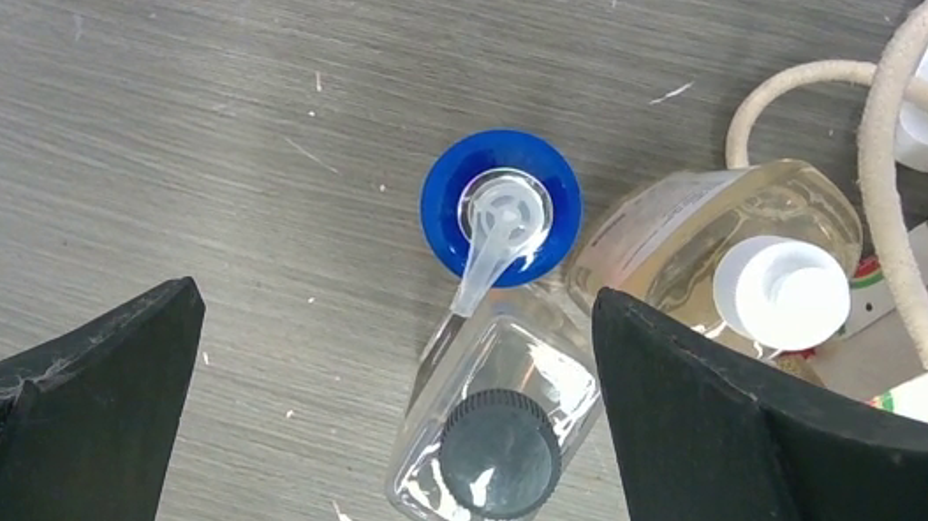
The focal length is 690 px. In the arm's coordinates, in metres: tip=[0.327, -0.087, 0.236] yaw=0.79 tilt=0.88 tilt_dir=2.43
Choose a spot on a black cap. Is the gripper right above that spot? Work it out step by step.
Black cap: at (497, 430)
Going straight down, the gripper lands at: (432, 249)
Offset right in the picture ≈ 0.025 m
Offset up in the picture ≈ -0.043 m
Picture right, in the arm's axes = (cos(yaw), sin(yaw)) = (cos(0.79), sin(0.79)) = (0.704, 0.710)
Picture up, in the arm's axes = (-sin(yaw), cos(yaw)) = (-0.710, 0.704)
Move = offset right × picture right + offset up × picture up = 0.025 × (0.704, 0.710) + (-0.043) × (-0.710, 0.704) = (0.048, -0.013) m
Goal = tip + move = (0.327, -0.087) + (0.048, -0.013) = (0.375, -0.100) m
Distance to move = √(0.048² + (-0.013)²) = 0.050 m
Lined up (within 0.02 m)? 0.050 ≥ 0.02, so no
